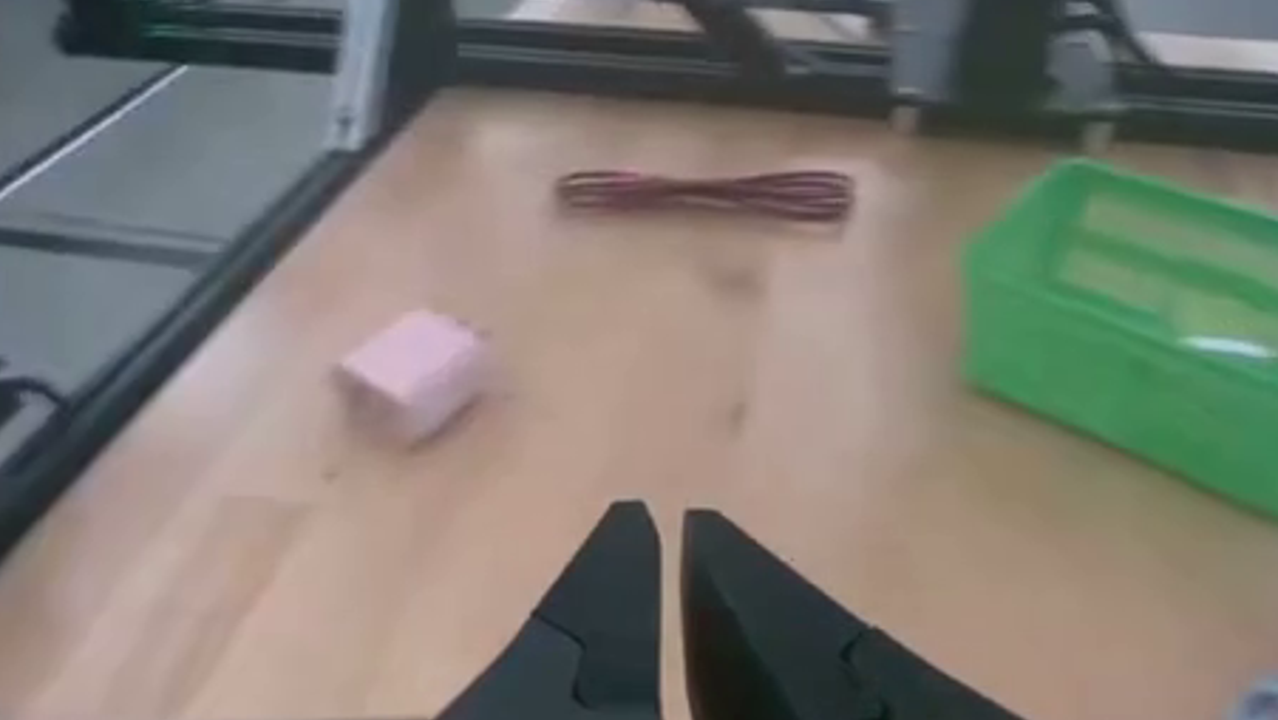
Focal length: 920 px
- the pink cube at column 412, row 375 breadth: 0.054 m
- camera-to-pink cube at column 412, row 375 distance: 0.330 m
